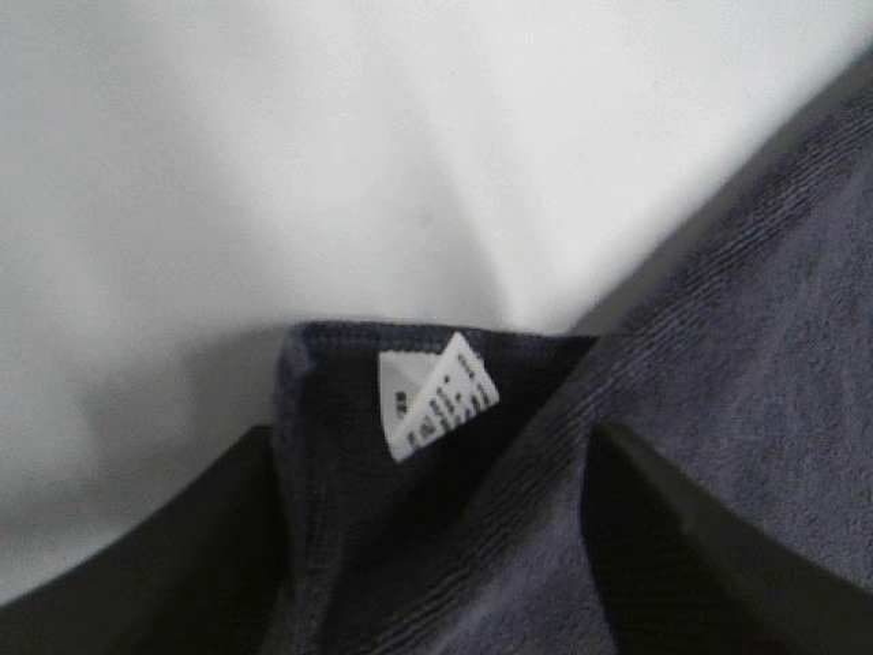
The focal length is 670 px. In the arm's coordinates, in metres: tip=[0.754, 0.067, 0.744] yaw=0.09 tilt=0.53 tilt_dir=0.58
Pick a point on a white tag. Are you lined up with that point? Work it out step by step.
White tag: pixel (456, 389)
Spot straight below the gripper: (412, 459)
Error right in the image: about 0.010 m
Error up in the image: about 0.012 m
Image right, in the arm's axes = (cos(yaw), sin(yaw)) = (cos(0.09), sin(0.09)) = (0.996, 0.090)
Image up, in the arm's axes = (-sin(yaw), cos(yaw)) = (-0.090, 0.996)
Move = error right * image right + error up * image up = 0.010 * (0.996, 0.090) + 0.012 * (-0.090, 0.996) = (0.009, 0.013) m
Target = tip + move = (0.754, 0.067) + (0.009, 0.013) = (0.763, 0.080) m
Length of the move = sqrt(0.009^2 + 0.013^2) = 0.016 m
Lined up (within 0.02 m)? 0.016 < 0.02, so yes
